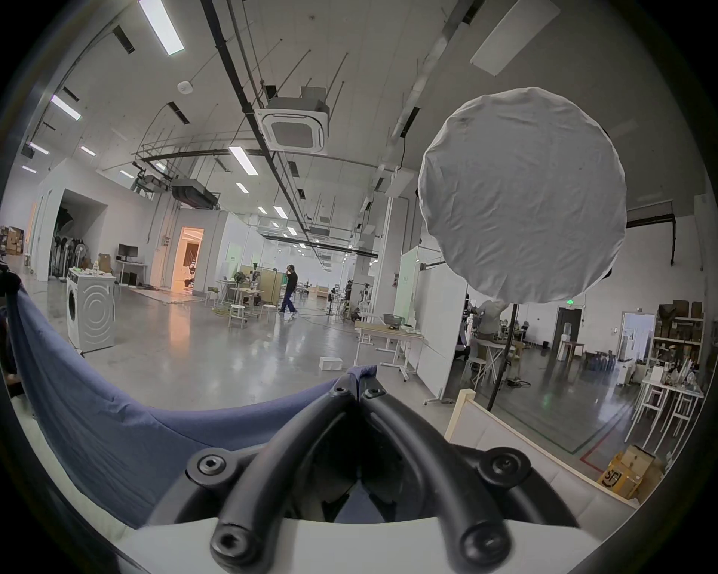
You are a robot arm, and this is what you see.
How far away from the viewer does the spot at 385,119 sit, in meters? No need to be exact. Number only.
3.79
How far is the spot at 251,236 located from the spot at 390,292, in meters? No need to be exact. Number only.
5.13
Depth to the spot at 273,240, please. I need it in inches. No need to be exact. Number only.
269
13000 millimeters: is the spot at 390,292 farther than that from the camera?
No
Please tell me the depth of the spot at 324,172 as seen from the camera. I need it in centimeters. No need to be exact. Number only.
611
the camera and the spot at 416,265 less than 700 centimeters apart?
Yes
